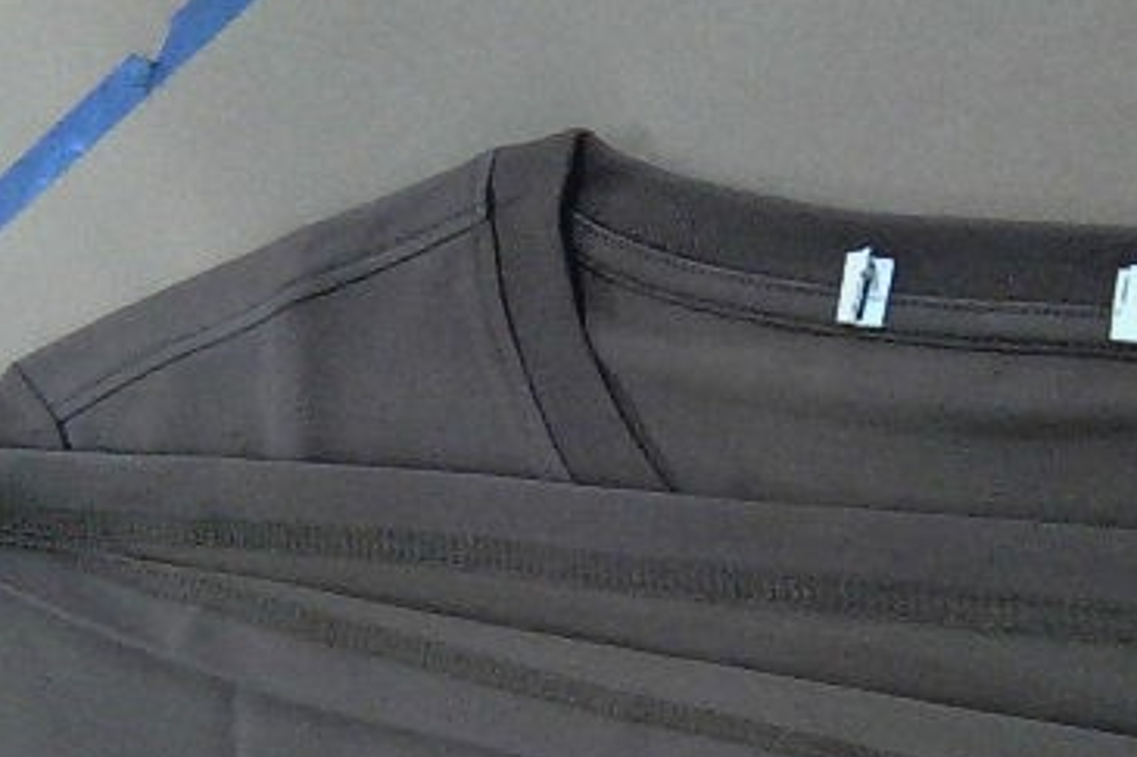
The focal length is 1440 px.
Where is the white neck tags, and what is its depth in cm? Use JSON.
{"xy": [864, 285], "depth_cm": 27.0}
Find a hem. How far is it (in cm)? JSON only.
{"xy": [842, 612], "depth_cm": 28.2}
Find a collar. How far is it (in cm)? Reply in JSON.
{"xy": [1001, 272], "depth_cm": 26.3}
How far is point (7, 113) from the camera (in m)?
0.338
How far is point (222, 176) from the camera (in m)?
0.319
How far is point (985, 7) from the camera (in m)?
0.261
